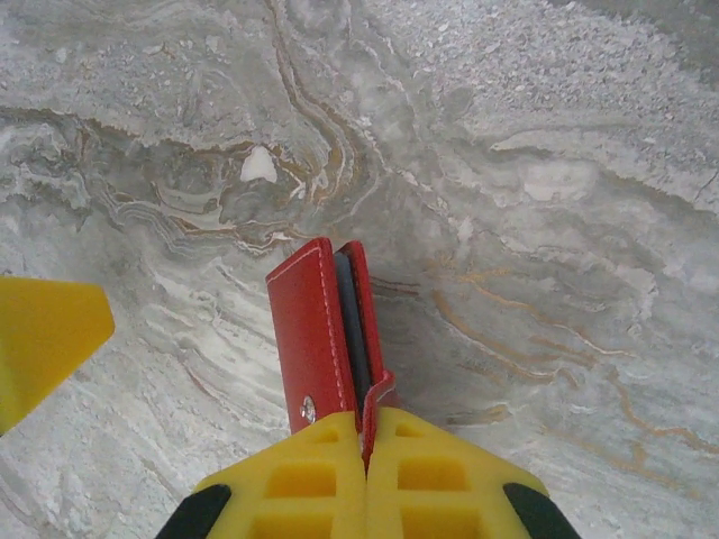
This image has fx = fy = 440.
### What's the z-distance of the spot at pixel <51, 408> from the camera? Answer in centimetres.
roughly 26.6 centimetres

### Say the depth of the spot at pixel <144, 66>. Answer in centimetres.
roughly 24.8 centimetres

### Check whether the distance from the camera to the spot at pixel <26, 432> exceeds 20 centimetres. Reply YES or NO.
YES

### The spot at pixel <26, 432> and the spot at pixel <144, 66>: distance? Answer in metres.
roughly 0.238 metres

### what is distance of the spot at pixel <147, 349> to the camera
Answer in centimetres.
roughly 23.6 centimetres

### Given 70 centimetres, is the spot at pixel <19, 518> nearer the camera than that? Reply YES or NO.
YES

